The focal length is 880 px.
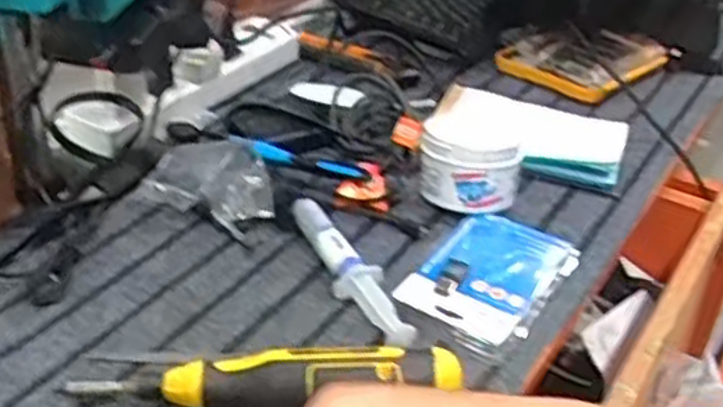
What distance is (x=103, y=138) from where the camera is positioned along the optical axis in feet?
2.371

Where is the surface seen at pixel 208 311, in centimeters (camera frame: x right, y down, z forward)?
(-10.0, 7.1, 57.6)

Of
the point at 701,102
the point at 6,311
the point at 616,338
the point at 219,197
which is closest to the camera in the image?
the point at 6,311

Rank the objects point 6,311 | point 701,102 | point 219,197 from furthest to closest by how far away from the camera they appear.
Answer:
point 701,102 > point 219,197 > point 6,311

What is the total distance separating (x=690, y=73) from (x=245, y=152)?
1.664ft

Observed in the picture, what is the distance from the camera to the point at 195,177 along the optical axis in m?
0.662

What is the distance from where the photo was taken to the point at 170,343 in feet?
1.805

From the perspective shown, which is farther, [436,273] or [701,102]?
[701,102]

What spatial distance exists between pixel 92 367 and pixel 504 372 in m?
0.251

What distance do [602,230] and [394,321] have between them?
21.6 cm

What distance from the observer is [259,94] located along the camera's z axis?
832 mm

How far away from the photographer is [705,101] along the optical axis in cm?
92.8

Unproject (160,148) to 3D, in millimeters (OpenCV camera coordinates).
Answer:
(-161, -44, 705)

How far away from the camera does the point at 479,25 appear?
942mm

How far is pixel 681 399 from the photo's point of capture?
112.4cm

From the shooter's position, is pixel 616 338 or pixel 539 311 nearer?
pixel 539 311

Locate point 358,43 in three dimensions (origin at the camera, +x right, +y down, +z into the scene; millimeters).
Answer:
(-3, -163, 895)

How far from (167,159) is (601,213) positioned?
34.5 cm

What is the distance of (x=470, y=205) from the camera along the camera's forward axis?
663 millimetres

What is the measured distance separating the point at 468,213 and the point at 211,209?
7.60 inches

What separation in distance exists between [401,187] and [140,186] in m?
0.204

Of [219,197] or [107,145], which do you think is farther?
[107,145]

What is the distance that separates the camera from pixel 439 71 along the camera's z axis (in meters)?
0.882
